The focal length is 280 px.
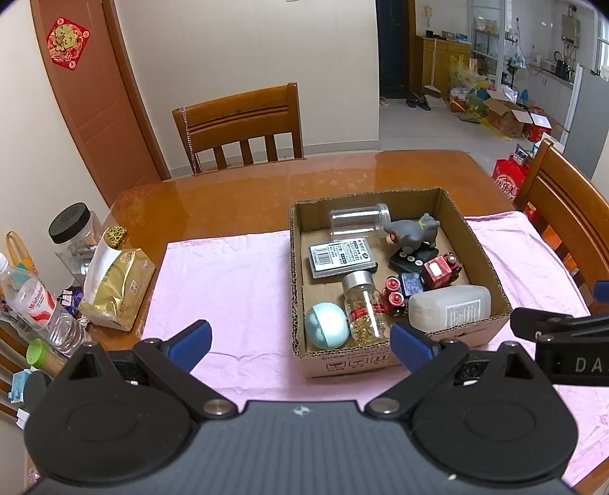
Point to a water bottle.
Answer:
[42, 308]

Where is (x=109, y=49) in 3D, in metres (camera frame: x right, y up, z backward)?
(-1.302, 1.396, -1.192)

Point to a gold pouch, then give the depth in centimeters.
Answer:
[118, 289], 36.7 centimeters

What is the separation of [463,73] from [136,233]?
3839 mm

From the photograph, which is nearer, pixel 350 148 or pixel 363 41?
pixel 363 41

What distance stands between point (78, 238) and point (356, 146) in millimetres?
2128

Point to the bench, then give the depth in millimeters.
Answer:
(228, 198), 574 millimeters

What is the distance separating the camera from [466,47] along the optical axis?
2445 millimetres

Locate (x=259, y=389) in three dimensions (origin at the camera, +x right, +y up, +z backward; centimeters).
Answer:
(-5.0, -15.9, -31.0)

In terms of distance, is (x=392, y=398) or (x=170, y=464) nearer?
(x=170, y=464)

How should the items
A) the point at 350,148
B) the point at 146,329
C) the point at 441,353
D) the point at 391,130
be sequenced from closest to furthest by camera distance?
1. the point at 441,353
2. the point at 146,329
3. the point at 350,148
4. the point at 391,130

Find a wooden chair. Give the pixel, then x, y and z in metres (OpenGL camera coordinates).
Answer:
(239, 126), at (-0.186, 0.393, -0.785)

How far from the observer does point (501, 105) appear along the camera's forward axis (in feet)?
6.919

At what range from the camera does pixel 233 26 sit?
1.384 metres

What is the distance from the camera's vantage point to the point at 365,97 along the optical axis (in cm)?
184.0

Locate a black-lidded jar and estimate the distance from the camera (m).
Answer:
[72,229], 0.360 m

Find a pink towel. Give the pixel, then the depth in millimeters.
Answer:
(236, 282), 421 millimeters

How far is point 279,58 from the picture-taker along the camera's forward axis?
1.596 metres

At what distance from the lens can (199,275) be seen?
0.439 metres

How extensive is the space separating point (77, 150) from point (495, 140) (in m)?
3.372

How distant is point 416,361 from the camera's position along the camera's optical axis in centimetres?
10.6

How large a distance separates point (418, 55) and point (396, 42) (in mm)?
346

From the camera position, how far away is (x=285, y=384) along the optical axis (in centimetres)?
31.2
